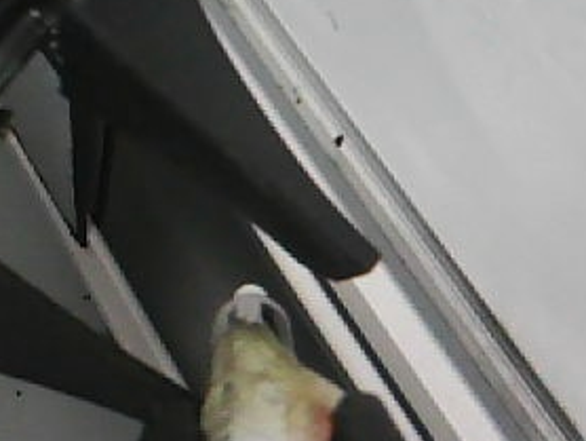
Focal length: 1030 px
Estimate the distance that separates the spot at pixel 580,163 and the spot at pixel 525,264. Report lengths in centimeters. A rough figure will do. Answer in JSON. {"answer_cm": 4}
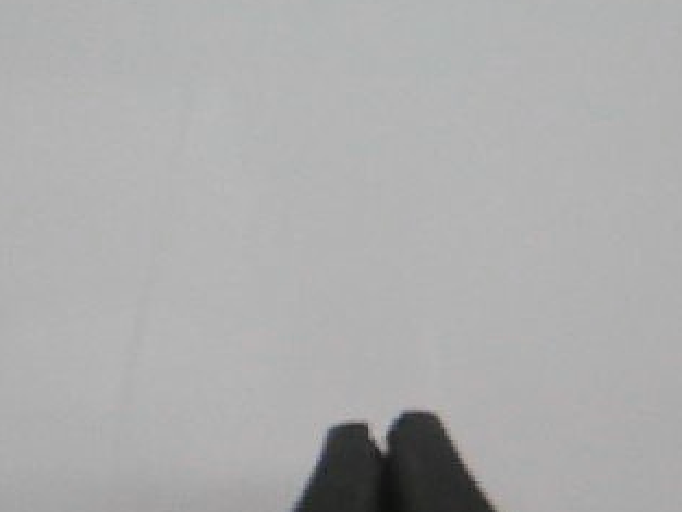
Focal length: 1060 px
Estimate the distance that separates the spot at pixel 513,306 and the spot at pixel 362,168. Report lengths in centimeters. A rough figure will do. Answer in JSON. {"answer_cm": 7}
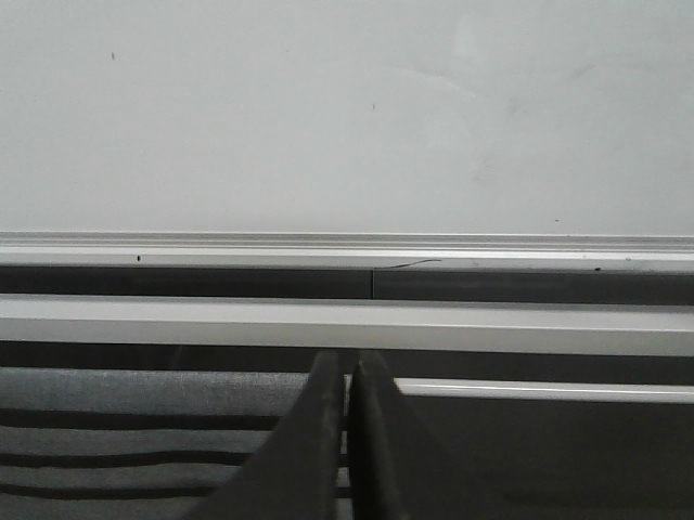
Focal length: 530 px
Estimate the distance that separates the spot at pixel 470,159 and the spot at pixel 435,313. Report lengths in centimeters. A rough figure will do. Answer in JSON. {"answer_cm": 9}
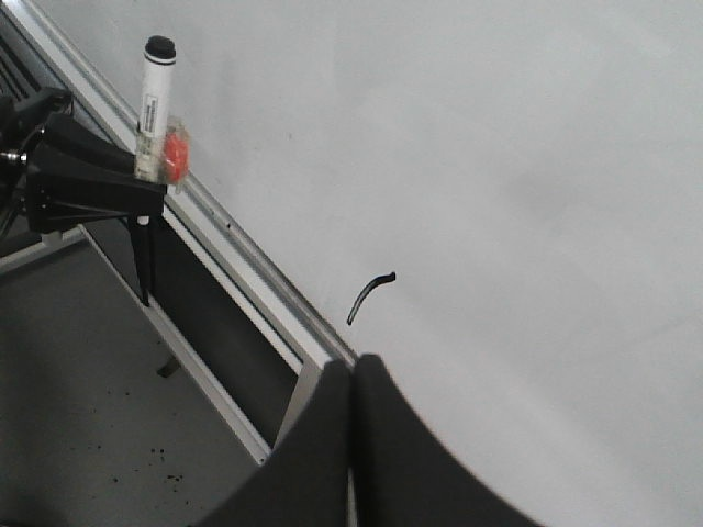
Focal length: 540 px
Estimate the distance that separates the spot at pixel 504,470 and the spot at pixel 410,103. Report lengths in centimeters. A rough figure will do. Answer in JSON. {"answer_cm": 22}
